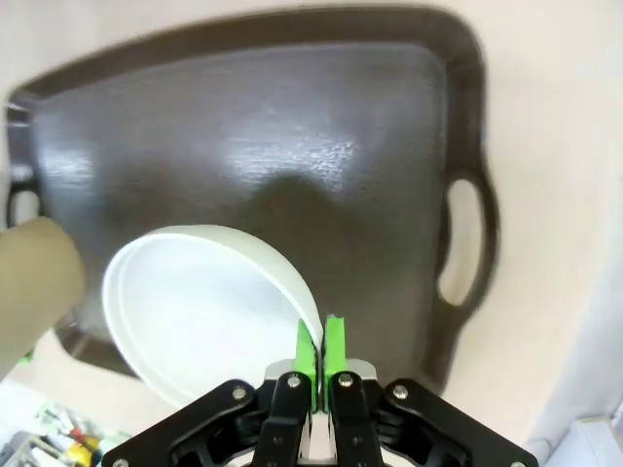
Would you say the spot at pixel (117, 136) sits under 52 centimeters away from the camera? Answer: Yes
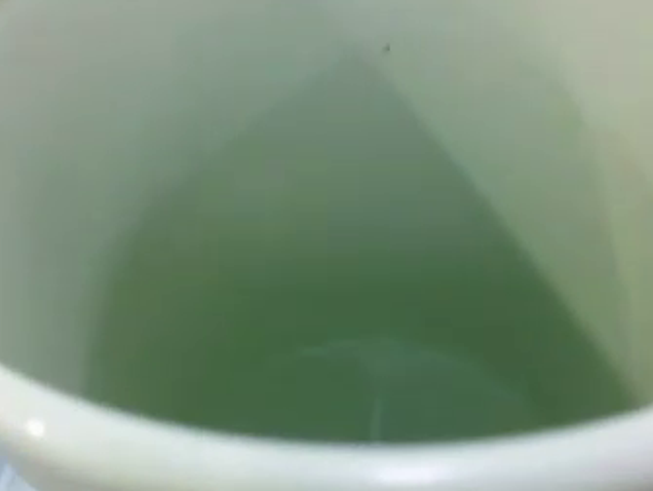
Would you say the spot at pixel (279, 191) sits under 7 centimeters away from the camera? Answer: No
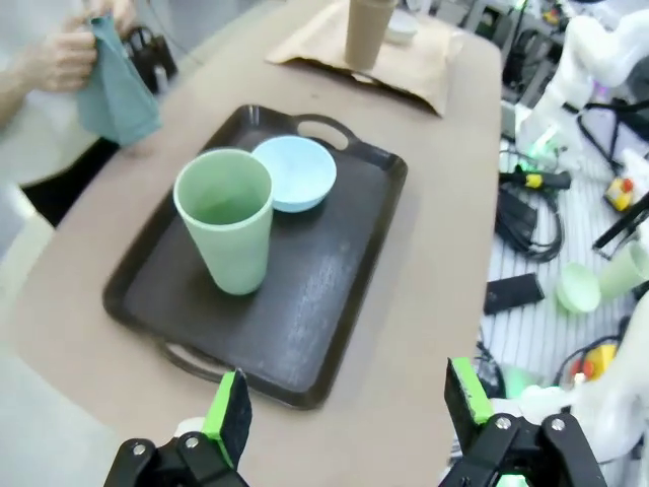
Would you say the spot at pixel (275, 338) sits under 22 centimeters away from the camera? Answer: No
